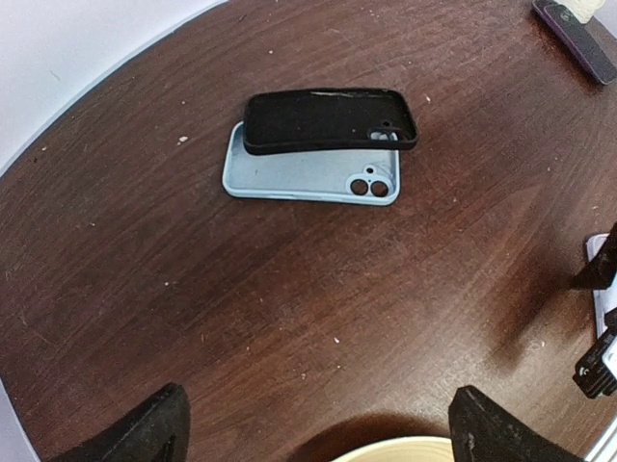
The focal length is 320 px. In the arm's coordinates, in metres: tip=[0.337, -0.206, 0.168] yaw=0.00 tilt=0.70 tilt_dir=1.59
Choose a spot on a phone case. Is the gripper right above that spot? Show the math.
Phone case: at (322, 175)
Where the gripper would land: (323, 361)
Gap right in the image: about -0.001 m
Gap up in the image: about 0.154 m
Image right, in the arm's axes = (cos(yaw), sin(yaw)) = (cos(0.00), sin(0.00)) = (1.000, 0.000)
Image up, in the arm's axes = (-sin(yaw), cos(yaw)) = (0.000, 1.000)
Move = gap right * image right + gap up * image up = -0.001 * (1.000, 0.000) + 0.154 * (0.000, 1.000) = (-0.001, 0.154) m
Target = tip + move = (0.337, -0.206) + (-0.001, 0.154) = (0.336, -0.052) m
Length of the move = sqrt((-0.001)^2 + 0.154^2) = 0.154 m
Lined up (within 0.02 m)? 0.154 >= 0.02, so no
